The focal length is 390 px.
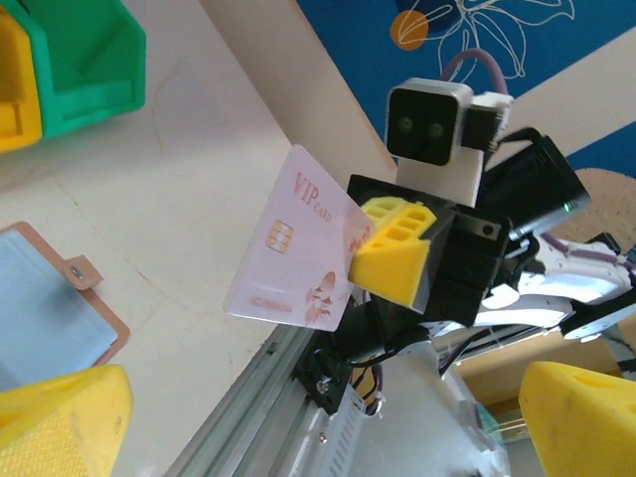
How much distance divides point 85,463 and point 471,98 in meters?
0.223

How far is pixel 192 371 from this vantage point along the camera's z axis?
312 mm

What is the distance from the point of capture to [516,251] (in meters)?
0.329

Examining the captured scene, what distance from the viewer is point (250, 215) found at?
484mm

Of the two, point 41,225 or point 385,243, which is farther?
point 41,225

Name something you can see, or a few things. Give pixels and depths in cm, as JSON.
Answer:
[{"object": "pale pink card", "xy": [293, 248], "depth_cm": 13.2}]

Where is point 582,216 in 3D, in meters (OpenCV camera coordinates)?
(0.444, -0.037, 0.651)

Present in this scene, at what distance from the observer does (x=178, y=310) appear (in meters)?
0.328

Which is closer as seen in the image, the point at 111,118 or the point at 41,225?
the point at 41,225

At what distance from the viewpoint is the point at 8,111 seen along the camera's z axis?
239 mm

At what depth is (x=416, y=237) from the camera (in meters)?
0.187

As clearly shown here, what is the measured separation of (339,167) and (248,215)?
32.3 cm

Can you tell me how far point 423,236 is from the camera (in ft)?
0.616

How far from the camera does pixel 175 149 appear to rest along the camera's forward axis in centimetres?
42.3

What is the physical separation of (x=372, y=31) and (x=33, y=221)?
59.8cm

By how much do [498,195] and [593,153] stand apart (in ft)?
1.550

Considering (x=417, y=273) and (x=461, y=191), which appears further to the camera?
(x=461, y=191)

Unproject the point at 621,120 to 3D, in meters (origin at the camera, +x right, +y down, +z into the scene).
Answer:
(0.466, -0.180, 0.595)
